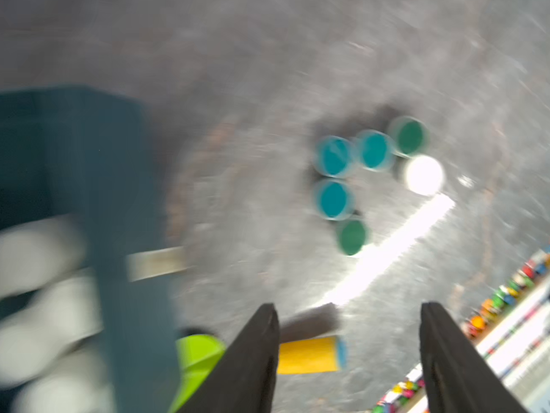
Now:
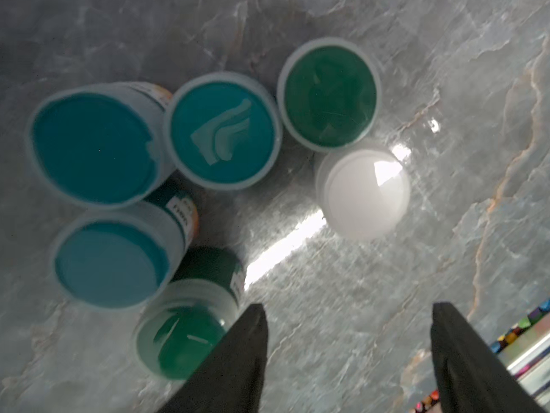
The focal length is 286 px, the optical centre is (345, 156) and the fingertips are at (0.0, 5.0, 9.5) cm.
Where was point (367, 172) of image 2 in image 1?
[423, 164]
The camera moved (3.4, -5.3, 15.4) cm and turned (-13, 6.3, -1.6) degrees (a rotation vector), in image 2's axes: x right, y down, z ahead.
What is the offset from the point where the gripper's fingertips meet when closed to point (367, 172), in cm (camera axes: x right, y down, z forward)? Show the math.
Same point in image 1: (423, 164)
Lens distortion: small
With the camera's turn undone = (423, 164) rotated by (13, -6.3, 1.6) degrees = (392, 101)
Shift in y = 101 − 172 = -71 px
Pixels from centre = 101 − 156 = -55 px
Depth = (focal length × move down − pixels from centre × move ahead) / shift = (286 × (-5.3) − (-55) × 15.4) / (-71) = (-1515.8 − (-847)) / (-71) = -668.8 / (-71) = 9.4 cm
Right of the camera = (x − centre x) × depth / focal length = (367 − 345) × 9.4 / 286 = 0.7 cm
Down from the camera = (y − centre y) × depth / focal length = (172 − 156) × 9.4 / 286 = 0.5 cm
Offset = (right, down, depth) − fingertips = (0.7, 0.5, 9.4) − (0.0, 5.0, 9.5) = (0.7, -4.5, -0.1) cm
Would closing now pinch that exact spot? no
